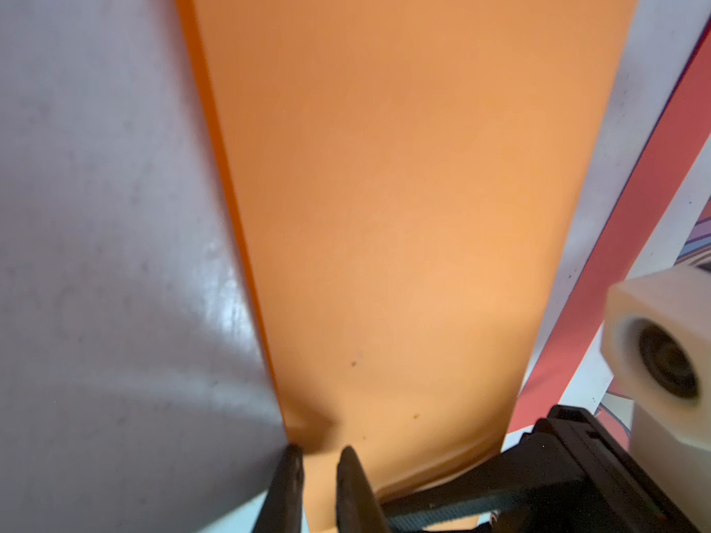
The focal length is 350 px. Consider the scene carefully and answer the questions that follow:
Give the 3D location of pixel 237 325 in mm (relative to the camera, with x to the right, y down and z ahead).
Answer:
(-23, 11, 66)

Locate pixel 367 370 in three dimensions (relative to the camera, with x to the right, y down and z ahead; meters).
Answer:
(0.003, 0.027, 0.097)

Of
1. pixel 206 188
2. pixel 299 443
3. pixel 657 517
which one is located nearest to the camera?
pixel 206 188

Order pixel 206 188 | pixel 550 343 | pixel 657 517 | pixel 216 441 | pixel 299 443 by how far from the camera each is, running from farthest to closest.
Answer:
pixel 550 343, pixel 657 517, pixel 299 443, pixel 216 441, pixel 206 188

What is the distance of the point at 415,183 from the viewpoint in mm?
66

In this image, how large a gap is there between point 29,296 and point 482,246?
0.283 feet

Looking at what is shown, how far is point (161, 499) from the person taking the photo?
68 mm

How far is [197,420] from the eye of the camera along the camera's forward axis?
0.067 m

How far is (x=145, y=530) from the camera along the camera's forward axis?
68mm

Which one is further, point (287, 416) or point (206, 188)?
point (287, 416)

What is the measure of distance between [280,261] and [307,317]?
0.65 inches

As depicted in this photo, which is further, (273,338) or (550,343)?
(550,343)

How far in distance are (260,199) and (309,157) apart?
0.034 ft

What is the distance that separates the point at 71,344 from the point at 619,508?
6.44 inches

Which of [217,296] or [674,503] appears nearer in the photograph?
[217,296]

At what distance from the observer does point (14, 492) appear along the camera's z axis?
4.8 cm

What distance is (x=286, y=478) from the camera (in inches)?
3.08

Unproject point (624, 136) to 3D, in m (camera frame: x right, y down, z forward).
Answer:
(0.121, -0.056, 0.174)

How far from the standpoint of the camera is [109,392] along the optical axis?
5.3 cm

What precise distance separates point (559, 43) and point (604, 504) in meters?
0.137

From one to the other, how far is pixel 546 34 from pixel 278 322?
0.073m

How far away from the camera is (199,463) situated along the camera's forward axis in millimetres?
72

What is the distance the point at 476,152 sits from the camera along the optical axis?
70 mm
